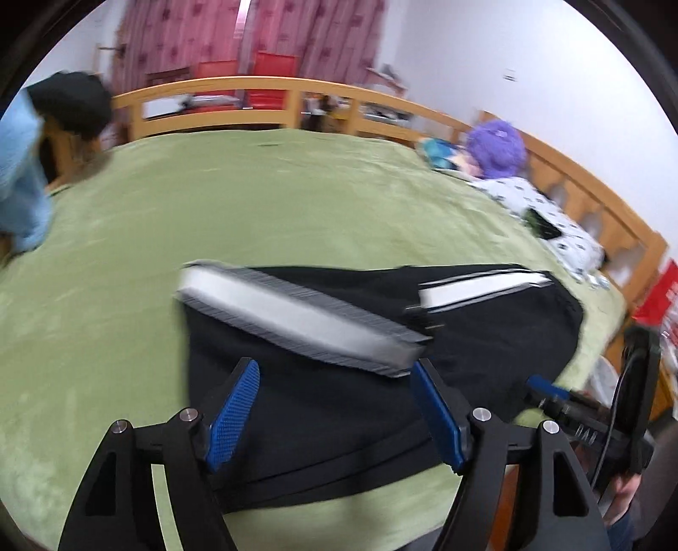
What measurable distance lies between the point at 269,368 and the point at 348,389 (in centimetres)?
7.5

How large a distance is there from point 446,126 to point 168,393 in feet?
5.57

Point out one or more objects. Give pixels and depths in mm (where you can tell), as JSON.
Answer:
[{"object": "purple plush toy", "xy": [496, 144], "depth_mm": 990}, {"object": "green bed cover", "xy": [212, 204], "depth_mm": 476}, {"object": "spotted pillow", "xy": [576, 246]}, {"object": "wooden rail", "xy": [263, 85], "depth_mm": 740}]

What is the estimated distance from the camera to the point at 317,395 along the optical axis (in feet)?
0.73

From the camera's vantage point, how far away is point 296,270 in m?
0.33

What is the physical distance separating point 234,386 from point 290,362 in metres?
0.15

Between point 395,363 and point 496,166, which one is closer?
point 395,363

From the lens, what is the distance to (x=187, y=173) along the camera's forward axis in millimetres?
570

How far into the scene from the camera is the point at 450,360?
0.29 meters

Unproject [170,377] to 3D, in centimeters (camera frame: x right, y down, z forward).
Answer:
(-17.7, 8.7, 23.0)

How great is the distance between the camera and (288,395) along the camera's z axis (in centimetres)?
22.1

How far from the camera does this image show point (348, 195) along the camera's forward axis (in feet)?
1.99

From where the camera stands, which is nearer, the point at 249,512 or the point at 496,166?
the point at 249,512

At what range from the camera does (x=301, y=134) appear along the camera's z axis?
90.3 cm

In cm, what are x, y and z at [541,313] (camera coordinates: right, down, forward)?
(38.4, 3.3, 37.5)

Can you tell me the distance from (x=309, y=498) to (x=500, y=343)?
31.3cm

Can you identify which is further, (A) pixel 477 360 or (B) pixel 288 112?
(B) pixel 288 112

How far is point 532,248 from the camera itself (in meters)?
0.68
